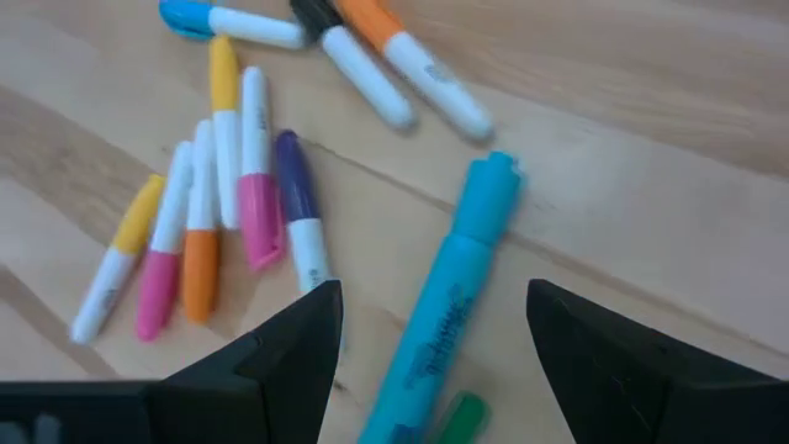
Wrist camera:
In the direction the gripper is pointing, how far off is the thicker light-blue marker at (453,320)?
=> 0.008 meters
How far left/right must the TCP travel to sit in line with the thicker light-blue marker at (453,320)?
=> Right: 0.007 meters
